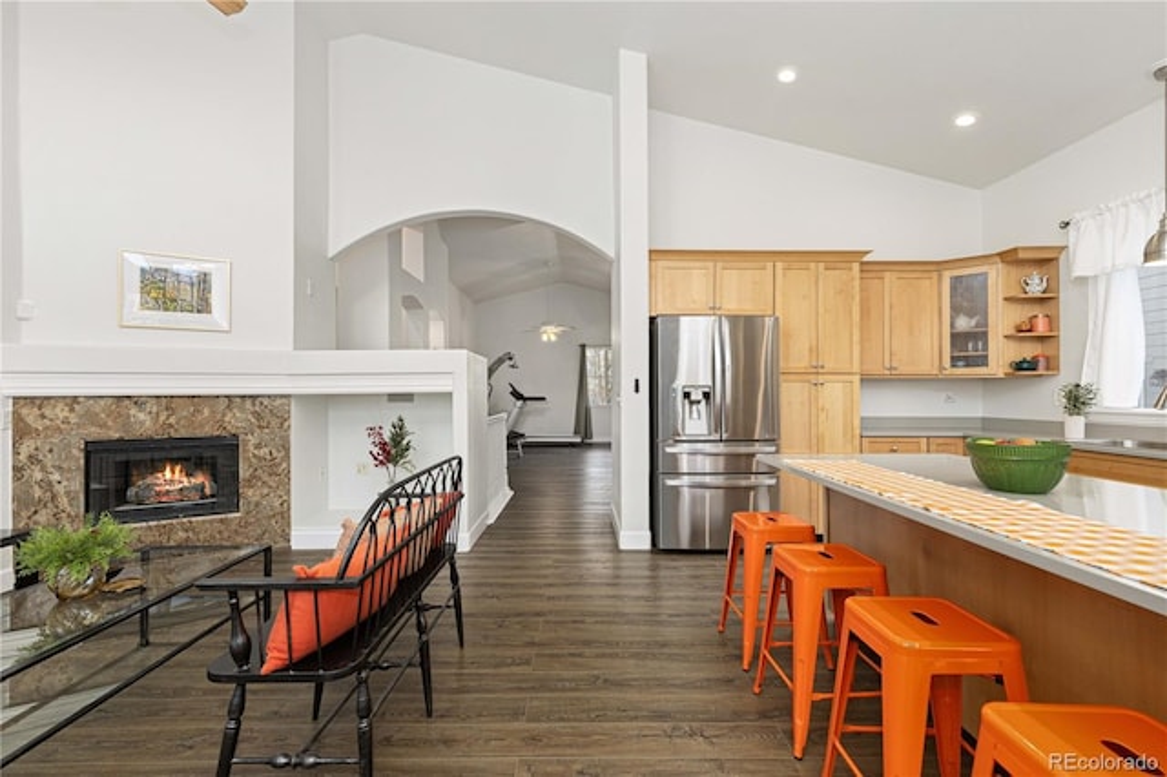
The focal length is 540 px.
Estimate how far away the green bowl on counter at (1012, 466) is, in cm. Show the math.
Edge pixels: (966, 449), (1071, 454)
True size ~ 32.6 cm
Size in the image = sqrt((1071 - 966)**2 + (454 - 449)**2) = 105 px
Distance from the camera = focal length * true size / size in the image = 540 * 32.6 / 105 = 167.7 cm
